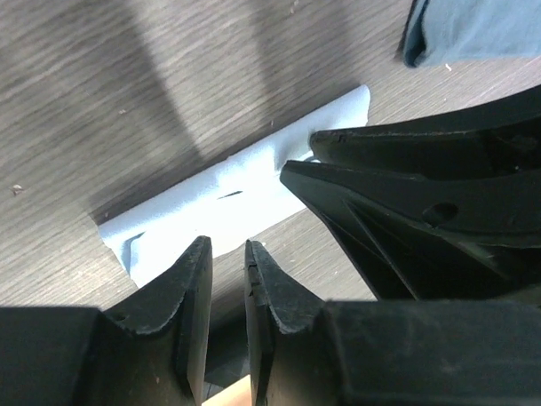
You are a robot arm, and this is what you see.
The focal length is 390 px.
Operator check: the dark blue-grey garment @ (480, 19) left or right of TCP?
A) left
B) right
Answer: B) right
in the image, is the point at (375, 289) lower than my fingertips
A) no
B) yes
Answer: B) yes
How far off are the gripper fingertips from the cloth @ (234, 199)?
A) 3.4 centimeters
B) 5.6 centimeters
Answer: A) 3.4 centimeters
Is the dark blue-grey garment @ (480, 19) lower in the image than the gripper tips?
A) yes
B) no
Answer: B) no
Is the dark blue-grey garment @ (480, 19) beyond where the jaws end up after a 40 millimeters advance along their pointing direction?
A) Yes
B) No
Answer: A) Yes
